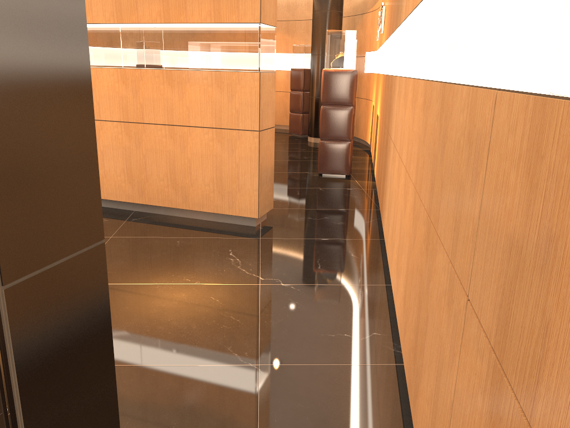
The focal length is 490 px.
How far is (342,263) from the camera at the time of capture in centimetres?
394

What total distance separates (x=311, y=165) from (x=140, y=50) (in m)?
3.85

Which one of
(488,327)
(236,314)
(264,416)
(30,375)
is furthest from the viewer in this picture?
(236,314)

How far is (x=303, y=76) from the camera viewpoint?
10888 mm

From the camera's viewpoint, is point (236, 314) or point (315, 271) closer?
point (236, 314)

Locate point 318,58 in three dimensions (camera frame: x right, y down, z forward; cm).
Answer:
(67, -314, 1000)

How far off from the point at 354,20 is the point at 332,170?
482 centimetres

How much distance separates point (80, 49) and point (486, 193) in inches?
45.6

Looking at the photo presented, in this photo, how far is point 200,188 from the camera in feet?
15.9

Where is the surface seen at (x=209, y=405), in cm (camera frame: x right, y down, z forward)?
(-35, 87, 225)

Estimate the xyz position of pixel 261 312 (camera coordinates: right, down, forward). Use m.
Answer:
(-0.15, 0.62, 3.12)

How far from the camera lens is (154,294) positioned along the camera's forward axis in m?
3.33

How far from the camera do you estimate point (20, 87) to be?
123 cm

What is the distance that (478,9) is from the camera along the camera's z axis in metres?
1.36

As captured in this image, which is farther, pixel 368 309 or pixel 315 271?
pixel 315 271

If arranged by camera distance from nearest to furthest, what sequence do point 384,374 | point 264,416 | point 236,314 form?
point 264,416
point 384,374
point 236,314

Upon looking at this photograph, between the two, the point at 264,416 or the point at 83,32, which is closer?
the point at 83,32

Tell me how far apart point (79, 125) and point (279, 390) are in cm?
156

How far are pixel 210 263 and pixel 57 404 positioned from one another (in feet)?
7.89

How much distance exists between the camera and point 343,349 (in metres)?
2.74

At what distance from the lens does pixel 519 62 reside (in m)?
0.98

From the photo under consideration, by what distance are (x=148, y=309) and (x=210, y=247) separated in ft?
3.84

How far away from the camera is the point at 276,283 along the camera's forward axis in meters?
3.55
